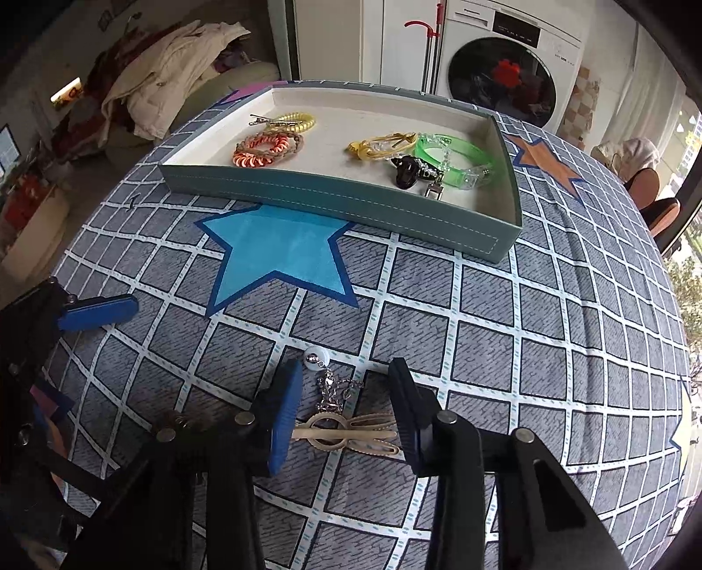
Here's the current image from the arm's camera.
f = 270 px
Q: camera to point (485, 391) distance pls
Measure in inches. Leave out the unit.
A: 4.7
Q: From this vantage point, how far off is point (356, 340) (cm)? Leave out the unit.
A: 13.5
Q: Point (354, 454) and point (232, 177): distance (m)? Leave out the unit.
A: 0.189
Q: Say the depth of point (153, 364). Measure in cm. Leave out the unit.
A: 12.8
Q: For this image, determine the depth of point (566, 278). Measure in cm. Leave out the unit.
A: 15.1
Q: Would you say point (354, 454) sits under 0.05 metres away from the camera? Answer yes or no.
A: No
